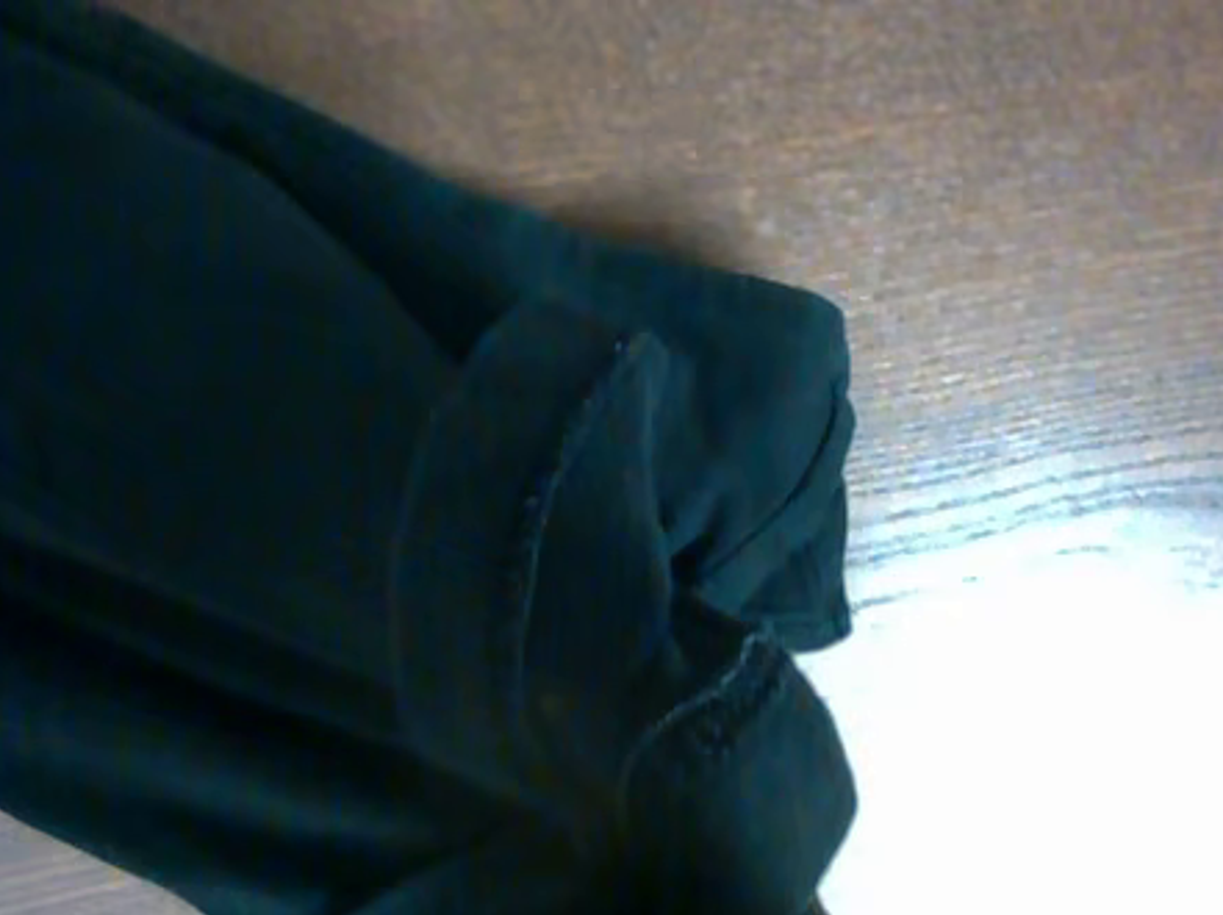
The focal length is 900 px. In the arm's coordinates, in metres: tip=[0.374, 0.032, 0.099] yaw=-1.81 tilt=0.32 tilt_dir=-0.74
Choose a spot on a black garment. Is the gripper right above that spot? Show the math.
Black garment: pixel (328, 489)
Spot straight below the gripper: (613, 582)
Gap right in the image ≈ -0.053 m
Gap up in the image ≈ 0.024 m
Image right, in the arm's axes = (cos(yaw), sin(yaw)) = (cos(-1.81), sin(-1.81)) = (-0.237, -0.972)
Image up, in the arm's axes = (-sin(yaw), cos(yaw)) = (0.972, -0.237)
Move = gap right × image right + gap up × image up = -0.053 × (-0.237, -0.972) + 0.024 × (0.972, -0.237) = (0.036, 0.046) m
Goal = tip + move = (0.374, 0.032) + (0.036, 0.046) = (0.410, 0.078) m
Length of the move = √(0.036² + 0.046²) = 0.058 m
Lined up (within 0.02 m)? 0.058 ≥ 0.02, so no
